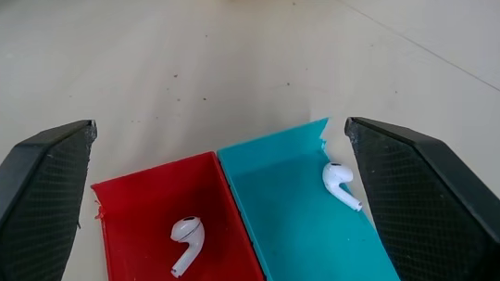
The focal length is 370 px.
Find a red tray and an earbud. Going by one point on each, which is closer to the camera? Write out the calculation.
Red tray: at (143, 202), depth ≈ 20.6 cm
Earbud: at (188, 230), depth ≈ 18.4 cm
Depths: 18.4 < 20.6
Answer: earbud
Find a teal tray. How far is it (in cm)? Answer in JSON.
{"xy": [326, 264], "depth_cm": 18.2}
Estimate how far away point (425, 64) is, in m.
0.291
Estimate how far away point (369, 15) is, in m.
0.339
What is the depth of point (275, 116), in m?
0.263
